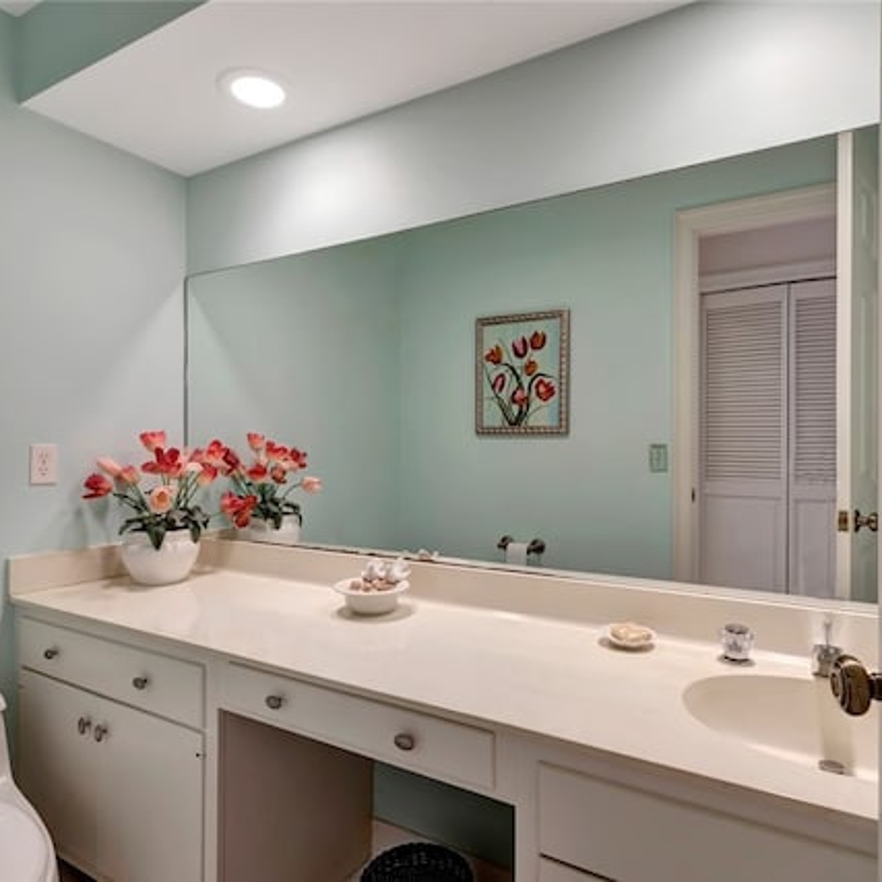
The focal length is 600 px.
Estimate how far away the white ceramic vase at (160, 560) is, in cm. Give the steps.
Opposite edges: (117, 552), (200, 547)
Actual size ≈ 24.4 cm
Size in the image = √((200 − 117)² + (552 − 547)²) = 83 px
Distance from the camera = focal length × actual size ÷ size in the image = 600 × 24.4 ÷ 83 = 176.4 cm
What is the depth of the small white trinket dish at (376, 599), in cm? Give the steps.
Opposite edges: (335, 587), (408, 588)
Actual size ≈ 17.5 cm
Size in the image = √((408 − 335)² + (588 − 587)²) = 73 px
Distance from the camera = focal length × actual size ÷ size in the image = 600 × 17.5 ÷ 73 = 143.8 cm
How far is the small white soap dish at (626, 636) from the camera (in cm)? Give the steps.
Opposite edges: (604, 632), (655, 640)
Actual size ≈ 10.5 cm
Size in the image = √((655 − 604)² + (640 − 632)²) = 52 px
Distance from the camera = focal length × actual size ÷ size in the image = 600 × 10.5 ÷ 52 = 121.2 cm
